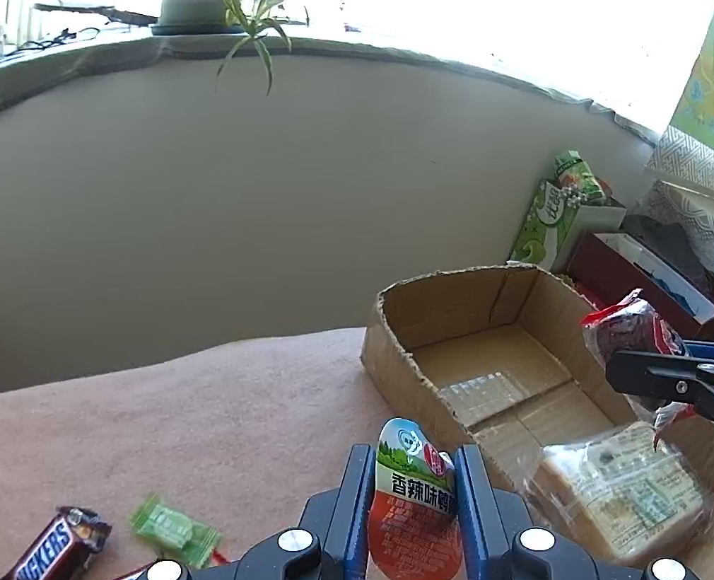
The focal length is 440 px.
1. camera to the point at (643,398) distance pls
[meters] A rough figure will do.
That's 0.15 meters.
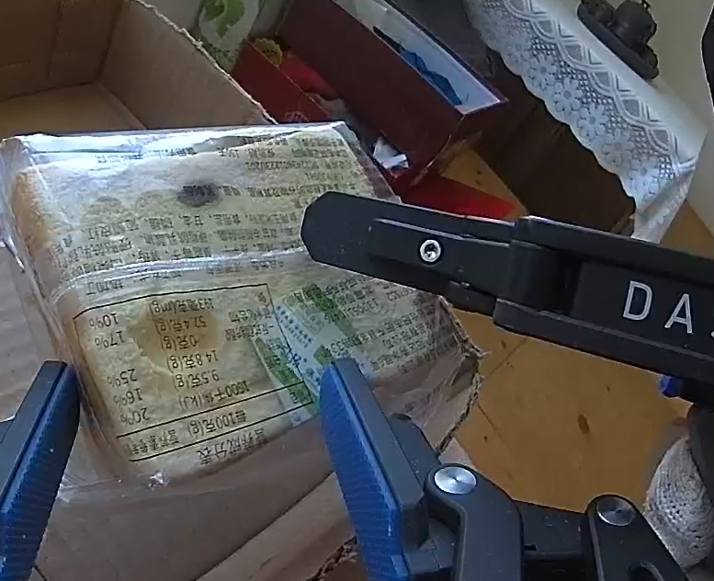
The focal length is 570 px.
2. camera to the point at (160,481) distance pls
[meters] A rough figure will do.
That's 0.09 meters.
